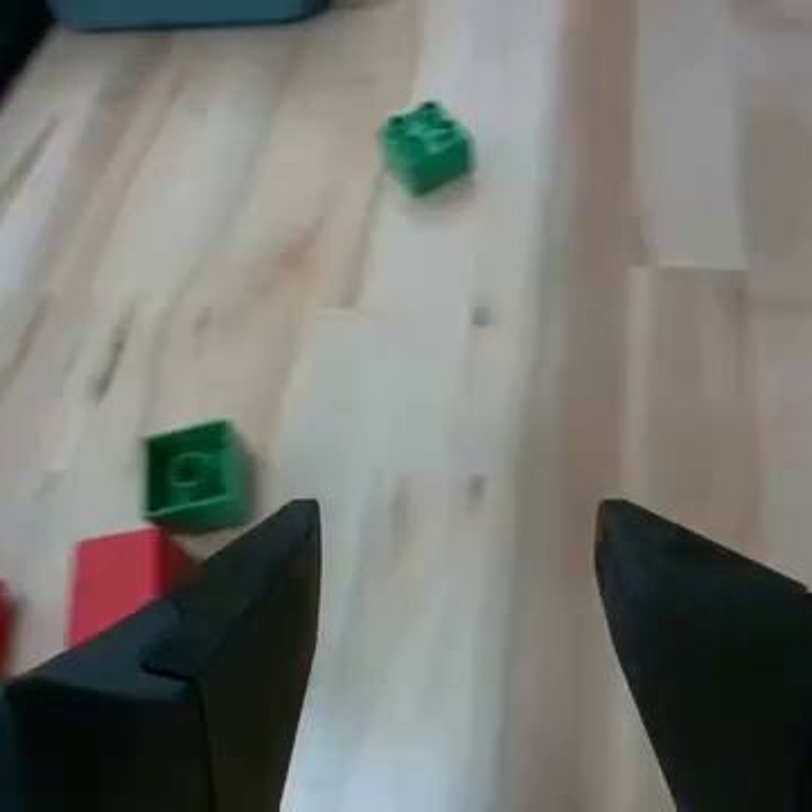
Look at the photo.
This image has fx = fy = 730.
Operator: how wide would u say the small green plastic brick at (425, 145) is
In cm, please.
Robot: 3.9cm
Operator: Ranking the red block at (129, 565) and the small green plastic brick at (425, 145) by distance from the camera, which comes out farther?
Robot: the small green plastic brick
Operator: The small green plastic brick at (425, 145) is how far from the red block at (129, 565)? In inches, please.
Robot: 8.5in
